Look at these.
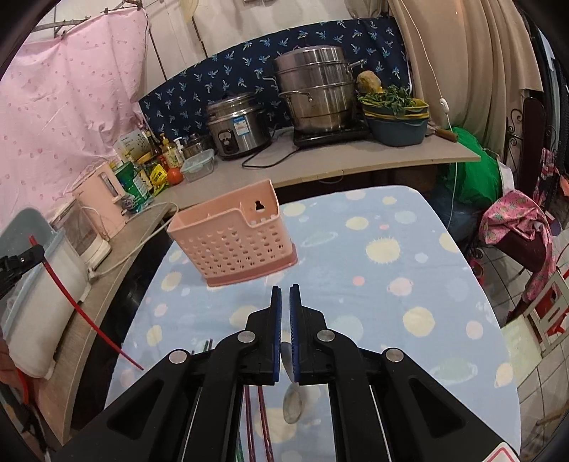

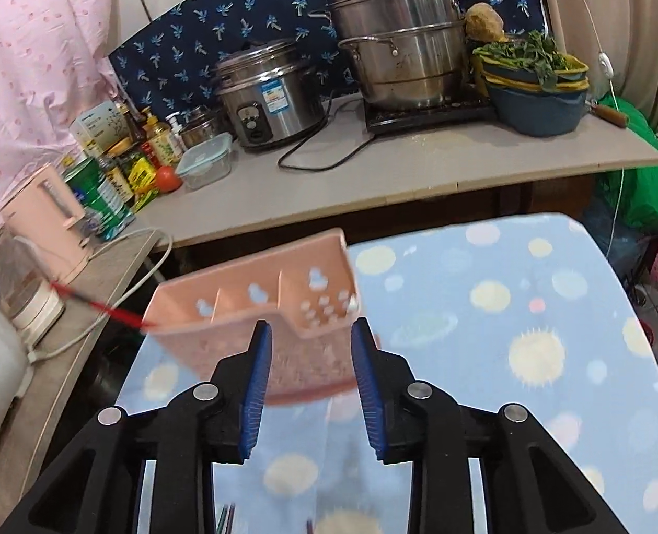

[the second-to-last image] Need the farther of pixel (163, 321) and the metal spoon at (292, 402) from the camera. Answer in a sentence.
Checking pixel (163, 321) against the metal spoon at (292, 402), the farther from the camera turns out to be pixel (163, 321).
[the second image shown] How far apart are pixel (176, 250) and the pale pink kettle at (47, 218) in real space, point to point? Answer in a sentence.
Measured in 3D, the distance from pixel (176, 250) to the pale pink kettle at (47, 218) is 31.6 cm.
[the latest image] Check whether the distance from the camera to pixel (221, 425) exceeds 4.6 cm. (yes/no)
yes
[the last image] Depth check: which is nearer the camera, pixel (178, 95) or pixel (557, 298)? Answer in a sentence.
Between pixel (178, 95) and pixel (557, 298), the one that comes first in depth is pixel (557, 298).
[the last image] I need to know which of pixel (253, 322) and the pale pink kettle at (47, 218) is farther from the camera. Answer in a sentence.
As for pixel (253, 322) and the pale pink kettle at (47, 218), the farther away is the pale pink kettle at (47, 218).
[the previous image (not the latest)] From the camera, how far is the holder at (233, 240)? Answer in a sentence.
Along the camera's viewing axis, the holder at (233, 240) is 34.0 cm out.
